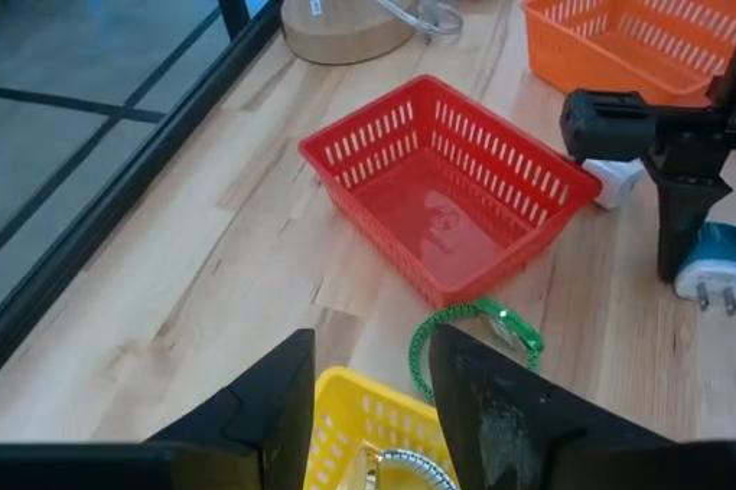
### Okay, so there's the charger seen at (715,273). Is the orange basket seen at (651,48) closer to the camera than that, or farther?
Farther

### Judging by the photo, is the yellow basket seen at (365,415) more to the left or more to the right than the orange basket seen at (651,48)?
Left

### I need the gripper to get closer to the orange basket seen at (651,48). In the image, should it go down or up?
Up

